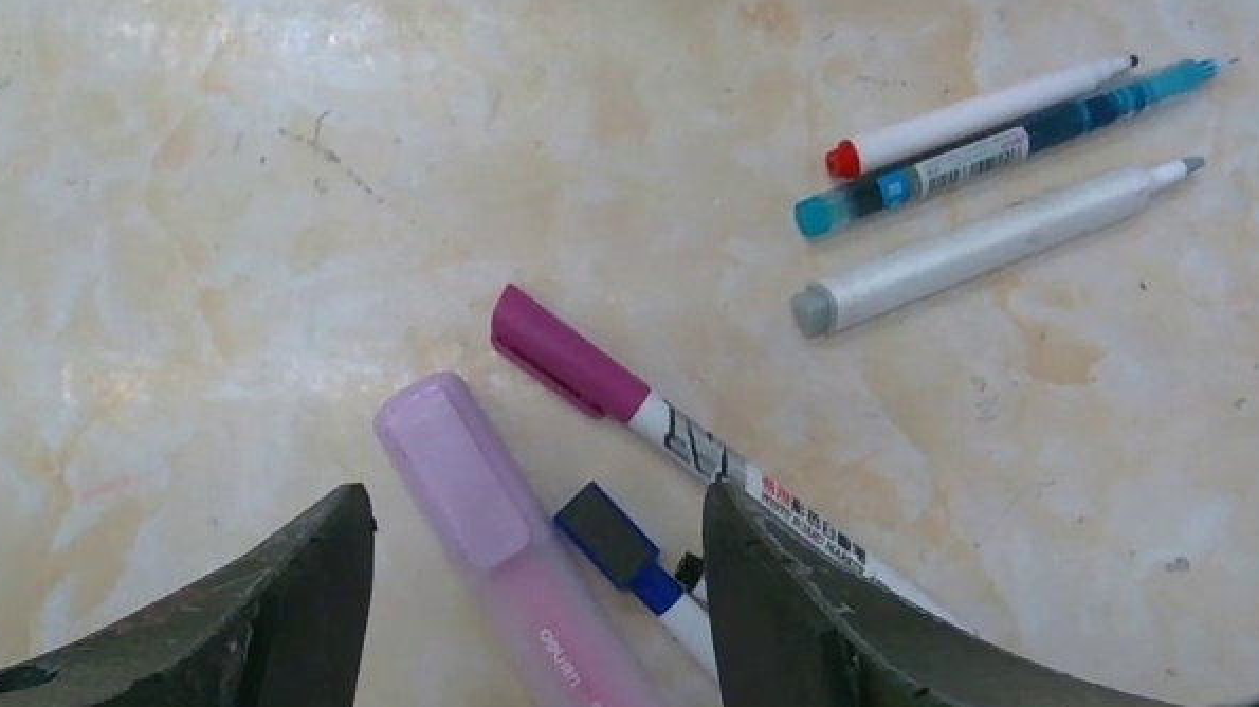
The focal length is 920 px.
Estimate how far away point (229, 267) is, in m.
0.22
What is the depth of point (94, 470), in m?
0.22
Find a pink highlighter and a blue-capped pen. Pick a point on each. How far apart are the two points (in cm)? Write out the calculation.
Pink highlighter: pixel (574, 640), depth ≈ 20.1 cm
Blue-capped pen: pixel (625, 542), depth ≈ 20.5 cm
Gap across the image ≈ 2.4 cm
Depth gap = 20.5 - 20.1 = 0.4 cm
Distance = √(gap across the image² + depth gap²) = √(2.4² + 0.4²) = 2.4 cm
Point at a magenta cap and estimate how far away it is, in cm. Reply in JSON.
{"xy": [570, 352], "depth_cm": 21.4}
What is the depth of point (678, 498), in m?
0.22
